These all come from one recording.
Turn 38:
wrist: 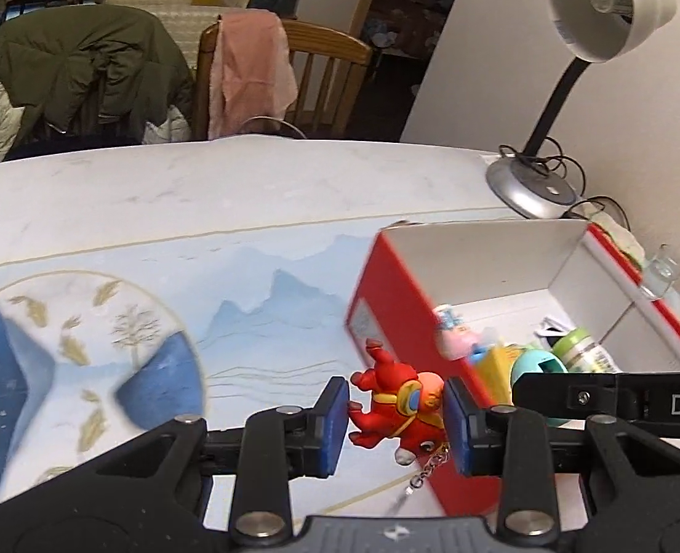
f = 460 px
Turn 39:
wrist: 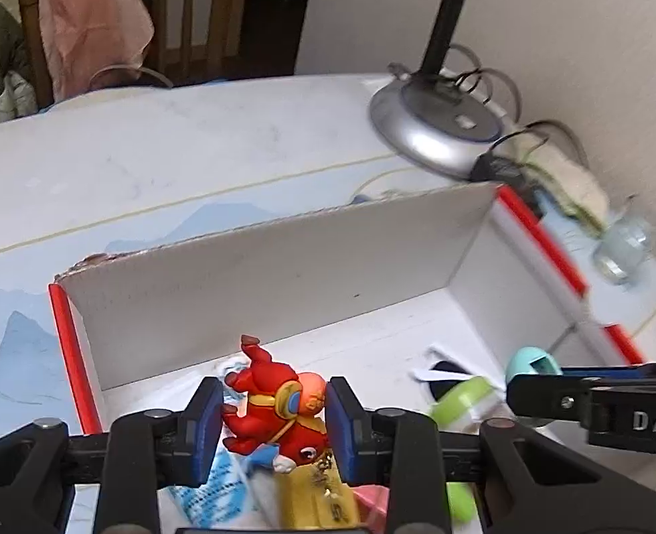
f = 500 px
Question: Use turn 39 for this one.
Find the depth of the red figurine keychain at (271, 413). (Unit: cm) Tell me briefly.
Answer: It's about 14.4 centimetres away.

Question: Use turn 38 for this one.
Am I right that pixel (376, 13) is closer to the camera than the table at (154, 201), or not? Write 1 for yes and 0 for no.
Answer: 0

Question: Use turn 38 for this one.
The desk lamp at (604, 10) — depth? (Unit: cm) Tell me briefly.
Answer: Around 41.3 centimetres.

